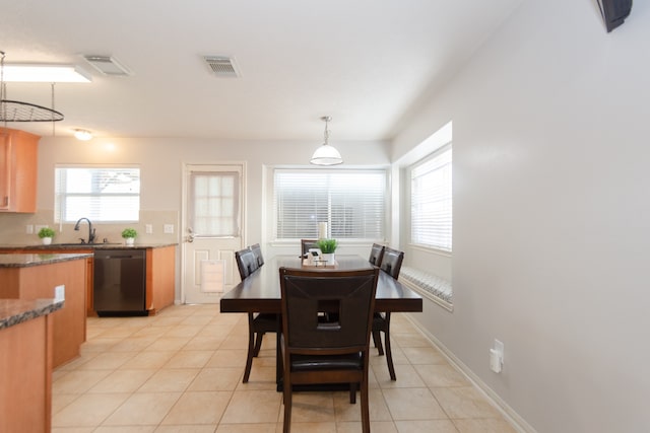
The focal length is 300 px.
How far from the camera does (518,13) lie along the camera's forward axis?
1.72m

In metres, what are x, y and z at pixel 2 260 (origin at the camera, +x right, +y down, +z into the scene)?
(-2.27, 0.31, 2.11)

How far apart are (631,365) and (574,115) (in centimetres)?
105

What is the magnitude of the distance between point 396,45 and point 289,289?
181 centimetres

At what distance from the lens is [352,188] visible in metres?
4.72

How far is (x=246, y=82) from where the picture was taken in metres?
2.68

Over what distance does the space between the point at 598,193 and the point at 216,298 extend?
173 inches

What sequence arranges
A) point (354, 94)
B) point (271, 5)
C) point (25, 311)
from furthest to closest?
1. point (354, 94)
2. point (271, 5)
3. point (25, 311)

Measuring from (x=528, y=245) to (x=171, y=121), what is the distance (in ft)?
12.7

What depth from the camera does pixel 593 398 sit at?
1.26 meters

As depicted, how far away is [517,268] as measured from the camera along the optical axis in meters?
1.74

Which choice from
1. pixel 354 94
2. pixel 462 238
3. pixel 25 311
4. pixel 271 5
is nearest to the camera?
pixel 25 311

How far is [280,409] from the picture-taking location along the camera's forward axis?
74.7 inches

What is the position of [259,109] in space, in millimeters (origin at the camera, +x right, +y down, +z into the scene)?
(-721, -1185, 3303)

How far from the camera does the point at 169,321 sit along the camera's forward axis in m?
3.63

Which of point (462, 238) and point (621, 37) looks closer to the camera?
point (621, 37)

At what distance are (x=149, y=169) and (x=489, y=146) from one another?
4387mm

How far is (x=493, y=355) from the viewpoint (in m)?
1.91

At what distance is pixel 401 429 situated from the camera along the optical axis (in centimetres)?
172

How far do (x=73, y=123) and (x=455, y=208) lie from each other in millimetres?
4551

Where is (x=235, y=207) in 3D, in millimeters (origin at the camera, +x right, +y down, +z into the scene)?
(-1344, -137, 4484)

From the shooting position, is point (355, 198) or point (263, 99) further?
point (355, 198)

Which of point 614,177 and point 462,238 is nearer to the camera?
point 614,177
